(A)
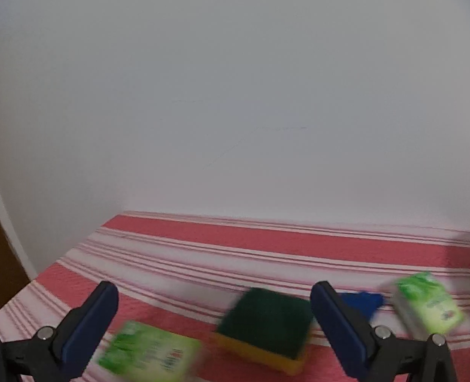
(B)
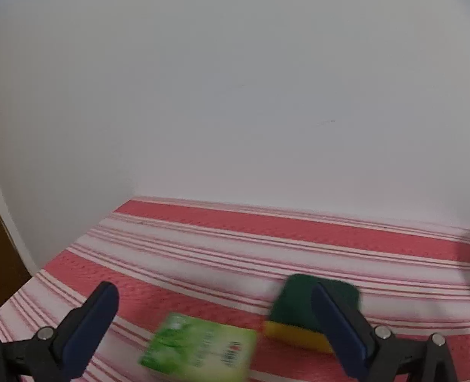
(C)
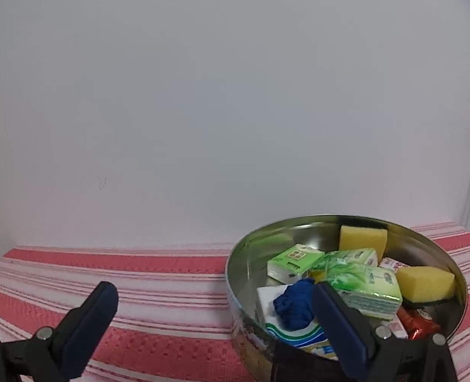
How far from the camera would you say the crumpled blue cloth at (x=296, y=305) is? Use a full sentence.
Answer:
Seen from the camera, the crumpled blue cloth at (x=296, y=305) lies at a depth of 16.6cm.
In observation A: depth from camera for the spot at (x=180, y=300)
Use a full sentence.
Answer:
Seen from the camera, the spot at (x=180, y=300) lies at a depth of 27.4cm.
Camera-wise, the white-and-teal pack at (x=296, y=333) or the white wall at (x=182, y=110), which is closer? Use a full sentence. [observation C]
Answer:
Of the white-and-teal pack at (x=296, y=333) and the white wall at (x=182, y=110), the shallower in depth is the white-and-teal pack.
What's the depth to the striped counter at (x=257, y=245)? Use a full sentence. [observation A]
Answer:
The striped counter at (x=257, y=245) appears at a camera distance of 38.4cm.
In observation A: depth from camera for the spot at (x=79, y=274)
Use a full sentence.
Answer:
Looking through the camera, the spot at (x=79, y=274) is about 33.4cm away.
